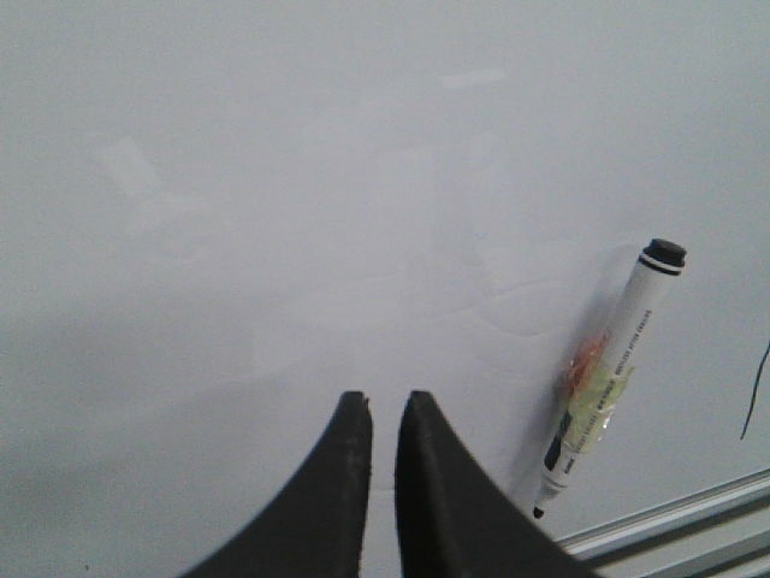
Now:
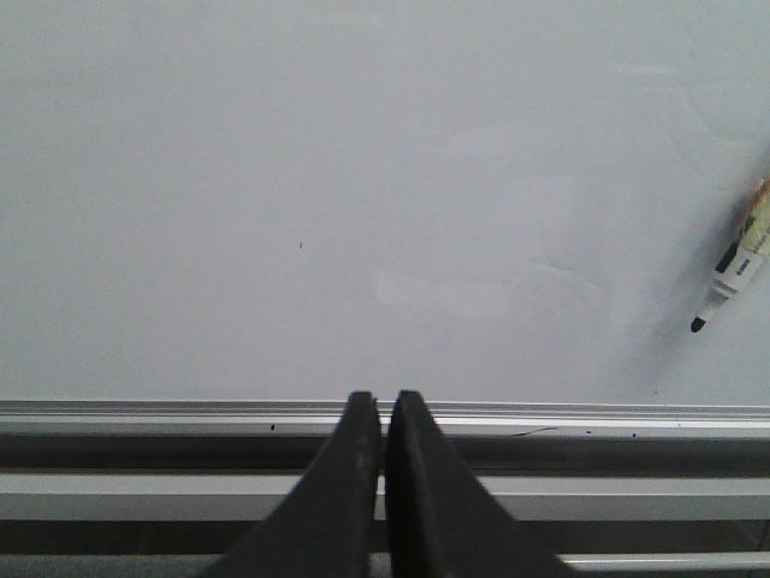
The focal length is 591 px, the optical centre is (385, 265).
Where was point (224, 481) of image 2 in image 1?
out of view
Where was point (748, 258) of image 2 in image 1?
[573, 457]
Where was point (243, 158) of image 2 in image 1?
out of view
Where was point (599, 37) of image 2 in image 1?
[362, 320]
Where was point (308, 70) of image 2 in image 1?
[14, 449]
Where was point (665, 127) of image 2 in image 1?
[460, 372]
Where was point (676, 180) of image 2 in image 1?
[486, 410]
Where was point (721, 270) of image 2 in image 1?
[549, 467]
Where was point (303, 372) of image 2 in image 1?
out of view
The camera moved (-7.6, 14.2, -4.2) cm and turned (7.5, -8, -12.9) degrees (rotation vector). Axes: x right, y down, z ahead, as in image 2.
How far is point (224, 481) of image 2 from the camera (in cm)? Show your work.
In image 1: out of view, so can't triangulate
Depth by eye ~ 32.8 cm
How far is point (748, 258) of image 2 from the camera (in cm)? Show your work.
In image 1: (573, 457)
Lens distortion: small
Corrected for the turn = (573, 457) rotated by (-7.5, 8, 12.9) degrees = (619, 612)
Disparity in y = 612 - 258 = 354 px
Pixels from centre = 612 - 265 = 347 px
Depth = (focal length * move down - pixels from centre * move ahead) / disparity = (591 * 14.2 - 347 * (-4.2)) / 354 = (8392.2 - (-1457.4)) / 354 = 9849.6 / 354 = 27.8 cm
